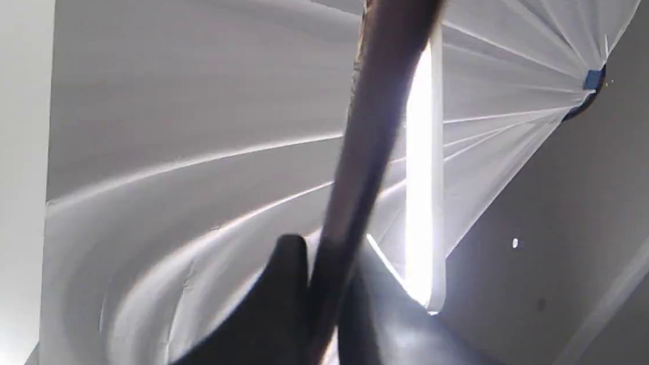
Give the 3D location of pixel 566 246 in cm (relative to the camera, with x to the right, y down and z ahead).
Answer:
(156.0, 40.7, 346.7)

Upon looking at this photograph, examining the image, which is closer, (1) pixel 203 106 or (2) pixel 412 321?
(2) pixel 412 321

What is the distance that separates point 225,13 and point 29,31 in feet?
2.502

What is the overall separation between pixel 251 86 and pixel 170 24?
279 mm

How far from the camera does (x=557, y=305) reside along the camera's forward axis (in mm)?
3595

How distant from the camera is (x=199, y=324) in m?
1.947

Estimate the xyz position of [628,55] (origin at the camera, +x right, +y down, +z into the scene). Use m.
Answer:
(1.748, -0.730, 3.022)

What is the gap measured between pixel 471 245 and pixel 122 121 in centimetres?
270.3

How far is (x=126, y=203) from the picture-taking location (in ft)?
5.323

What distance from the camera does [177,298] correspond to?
73.63 inches

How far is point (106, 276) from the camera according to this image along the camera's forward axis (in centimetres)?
178.4

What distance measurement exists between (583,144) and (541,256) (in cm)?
78.9

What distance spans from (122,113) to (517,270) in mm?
2943

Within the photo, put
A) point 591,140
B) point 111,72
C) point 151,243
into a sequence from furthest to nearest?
point 591,140 > point 151,243 > point 111,72

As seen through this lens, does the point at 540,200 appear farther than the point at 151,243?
Yes

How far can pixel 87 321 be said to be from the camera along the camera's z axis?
6.229ft

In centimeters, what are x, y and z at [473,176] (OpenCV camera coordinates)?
(45.9, -1.9, 162.5)

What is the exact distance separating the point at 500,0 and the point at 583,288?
277.1cm

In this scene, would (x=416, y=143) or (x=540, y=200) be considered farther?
(x=540, y=200)

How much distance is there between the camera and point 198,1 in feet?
3.828

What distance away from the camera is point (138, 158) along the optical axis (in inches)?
59.94

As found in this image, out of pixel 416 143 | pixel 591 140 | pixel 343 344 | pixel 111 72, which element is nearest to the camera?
pixel 343 344

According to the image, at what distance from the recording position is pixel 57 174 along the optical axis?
5.029ft
